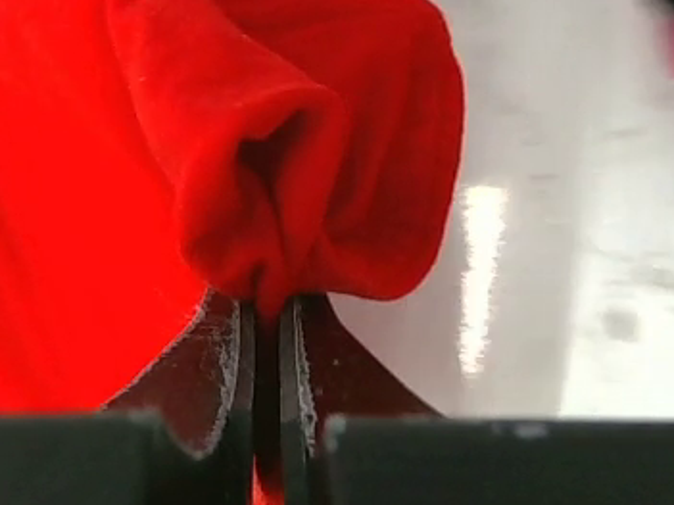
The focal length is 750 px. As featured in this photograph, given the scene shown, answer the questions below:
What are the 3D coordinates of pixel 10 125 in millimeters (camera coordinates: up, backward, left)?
(39, -224, 102)

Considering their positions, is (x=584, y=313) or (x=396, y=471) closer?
(x=396, y=471)

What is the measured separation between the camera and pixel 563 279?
0.25m

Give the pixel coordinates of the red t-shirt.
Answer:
[35,154]

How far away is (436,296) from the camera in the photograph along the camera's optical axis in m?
0.26

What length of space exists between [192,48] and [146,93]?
0.040ft

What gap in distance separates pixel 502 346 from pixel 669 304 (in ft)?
0.18

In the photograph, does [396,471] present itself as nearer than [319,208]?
Yes

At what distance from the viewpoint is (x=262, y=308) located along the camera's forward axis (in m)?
0.12

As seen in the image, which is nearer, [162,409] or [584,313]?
[162,409]

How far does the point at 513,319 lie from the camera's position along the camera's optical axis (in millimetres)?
260

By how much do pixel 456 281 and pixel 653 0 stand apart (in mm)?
107

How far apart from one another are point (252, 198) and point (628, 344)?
0.582 ft

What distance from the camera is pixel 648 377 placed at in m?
0.26

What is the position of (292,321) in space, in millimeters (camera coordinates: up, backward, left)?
(-10, -110, 7)

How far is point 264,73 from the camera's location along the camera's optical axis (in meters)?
0.13

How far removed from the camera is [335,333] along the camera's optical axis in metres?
0.10

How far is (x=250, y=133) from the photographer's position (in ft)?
0.39
